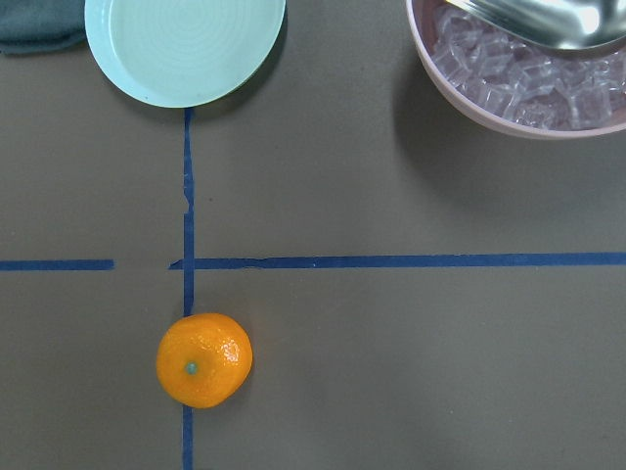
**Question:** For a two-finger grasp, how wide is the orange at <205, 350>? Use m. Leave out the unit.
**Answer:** 0.073

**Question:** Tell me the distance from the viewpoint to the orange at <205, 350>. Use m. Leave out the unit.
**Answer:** 0.344

